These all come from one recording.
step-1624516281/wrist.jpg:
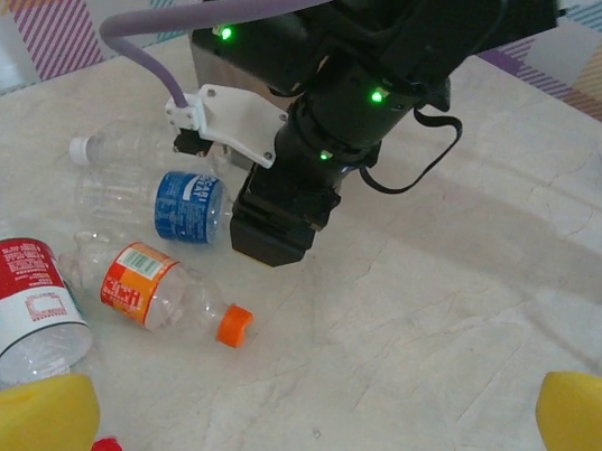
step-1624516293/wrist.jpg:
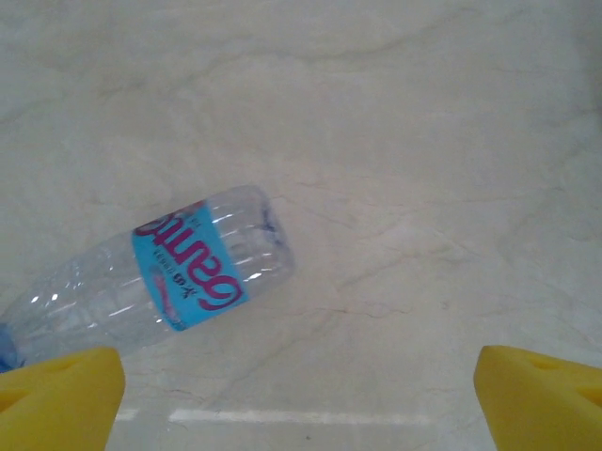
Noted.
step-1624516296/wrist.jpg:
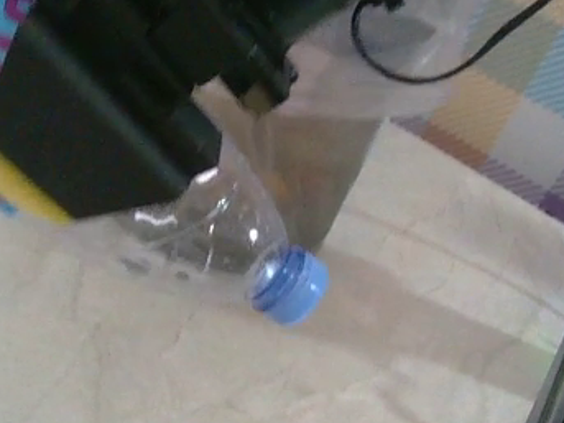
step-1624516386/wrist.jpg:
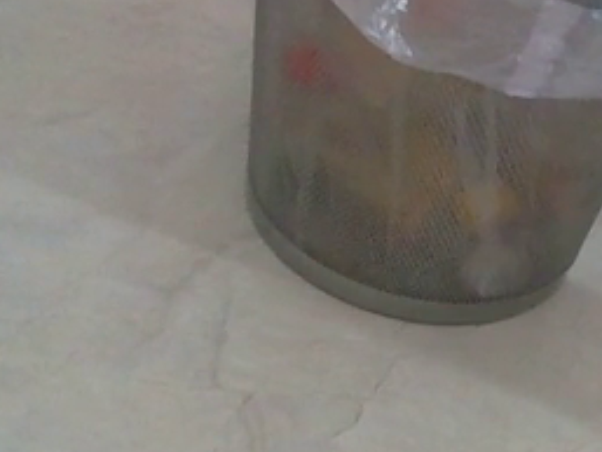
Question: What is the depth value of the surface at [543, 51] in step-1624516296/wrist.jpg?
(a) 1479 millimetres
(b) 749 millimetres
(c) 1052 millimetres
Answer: b

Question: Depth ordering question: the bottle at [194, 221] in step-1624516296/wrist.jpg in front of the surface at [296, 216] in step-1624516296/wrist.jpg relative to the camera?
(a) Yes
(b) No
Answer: a

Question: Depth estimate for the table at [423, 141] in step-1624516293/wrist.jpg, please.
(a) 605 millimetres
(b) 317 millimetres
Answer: b

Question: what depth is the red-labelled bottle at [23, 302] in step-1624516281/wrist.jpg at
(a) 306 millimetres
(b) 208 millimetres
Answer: a

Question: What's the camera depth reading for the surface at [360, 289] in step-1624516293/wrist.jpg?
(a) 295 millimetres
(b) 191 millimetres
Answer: a

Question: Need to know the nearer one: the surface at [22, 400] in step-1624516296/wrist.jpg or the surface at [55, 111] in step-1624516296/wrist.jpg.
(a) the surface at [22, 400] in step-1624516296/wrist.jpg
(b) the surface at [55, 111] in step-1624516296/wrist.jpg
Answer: b

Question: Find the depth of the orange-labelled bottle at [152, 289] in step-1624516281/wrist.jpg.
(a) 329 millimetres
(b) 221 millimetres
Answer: a

